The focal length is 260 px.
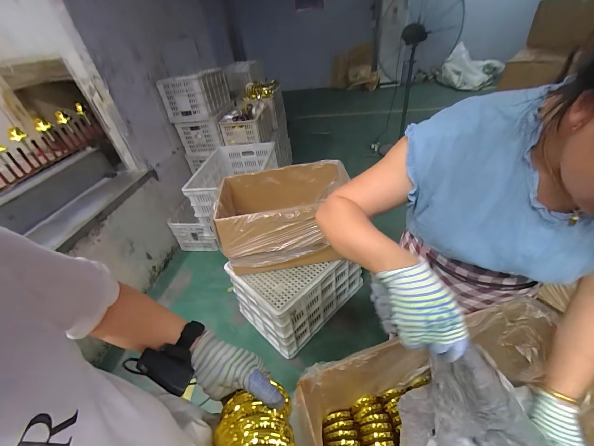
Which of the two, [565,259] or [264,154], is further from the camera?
[264,154]

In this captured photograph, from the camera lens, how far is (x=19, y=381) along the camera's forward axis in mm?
168

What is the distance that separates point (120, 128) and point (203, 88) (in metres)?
0.590

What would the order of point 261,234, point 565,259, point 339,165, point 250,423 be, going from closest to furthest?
point 250,423 < point 565,259 < point 261,234 < point 339,165

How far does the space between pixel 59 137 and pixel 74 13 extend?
29.41 inches

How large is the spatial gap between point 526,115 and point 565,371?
491mm

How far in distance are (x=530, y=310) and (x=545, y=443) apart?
289 mm

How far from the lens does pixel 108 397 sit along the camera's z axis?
0.204 m

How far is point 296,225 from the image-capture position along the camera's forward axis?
114.5cm

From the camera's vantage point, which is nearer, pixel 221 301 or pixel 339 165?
pixel 339 165

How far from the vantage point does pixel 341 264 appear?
1377mm

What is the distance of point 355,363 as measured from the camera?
615 mm

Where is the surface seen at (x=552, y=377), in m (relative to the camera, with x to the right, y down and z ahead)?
(0.493, 0.299, 0.512)

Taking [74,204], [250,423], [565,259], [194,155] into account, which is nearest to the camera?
[250,423]

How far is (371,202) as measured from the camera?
51.0cm

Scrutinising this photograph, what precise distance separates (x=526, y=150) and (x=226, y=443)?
56.4 cm

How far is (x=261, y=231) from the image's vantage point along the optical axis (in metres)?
1.149

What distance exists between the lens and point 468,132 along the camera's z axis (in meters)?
0.393

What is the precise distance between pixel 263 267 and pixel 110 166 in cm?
144.1

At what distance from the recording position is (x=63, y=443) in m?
0.166

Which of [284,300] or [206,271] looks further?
[206,271]

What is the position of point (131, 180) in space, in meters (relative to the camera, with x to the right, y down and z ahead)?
(-1.207, -0.308, 1.932)

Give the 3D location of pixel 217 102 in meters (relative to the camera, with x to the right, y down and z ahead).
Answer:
(-0.576, -0.874, 1.924)
